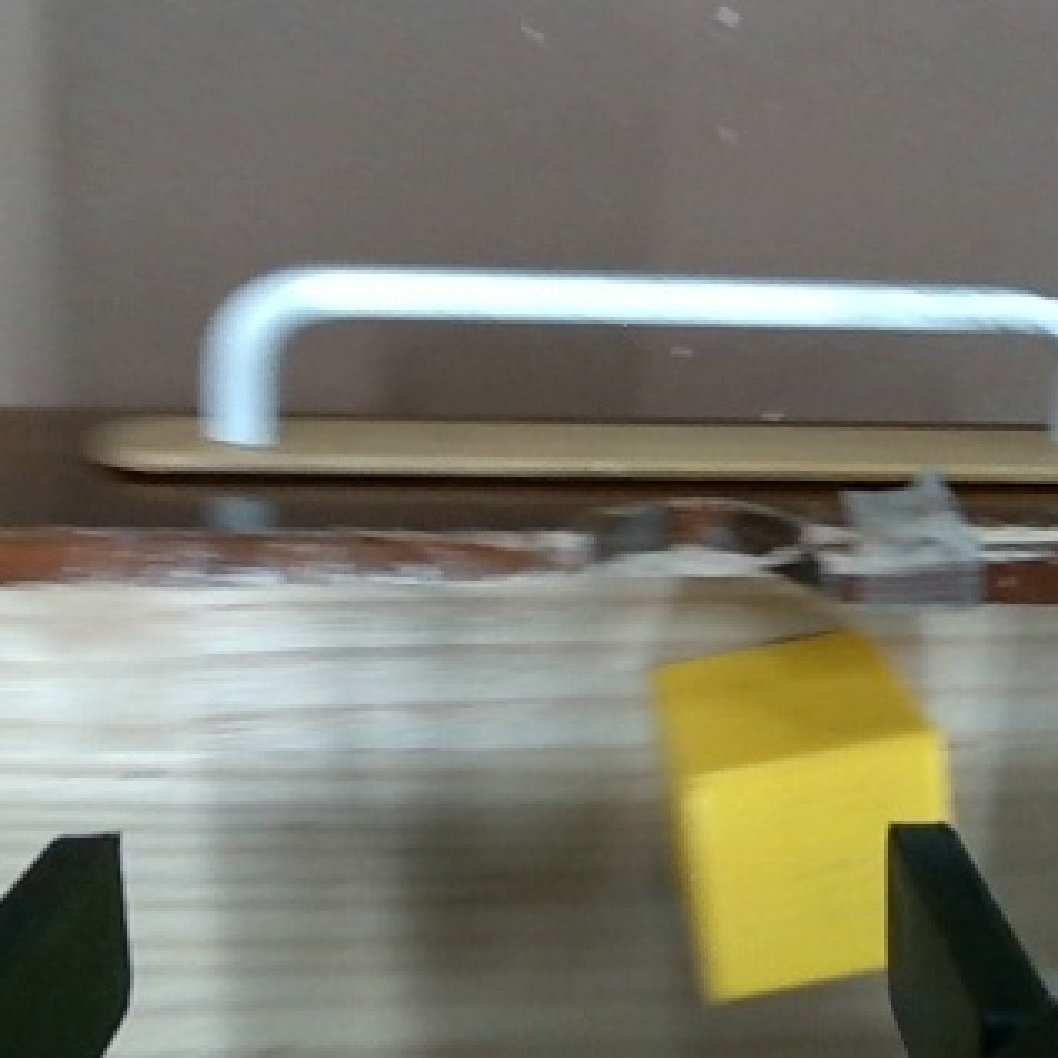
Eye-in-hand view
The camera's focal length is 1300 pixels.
If pixels are streamed from the bottom row upward, does the block at (796, 816) arrive after the handle? no
Would the block at (796, 816) be in the half of this photo touching the neighbouring image if the neighbour went on the right? yes
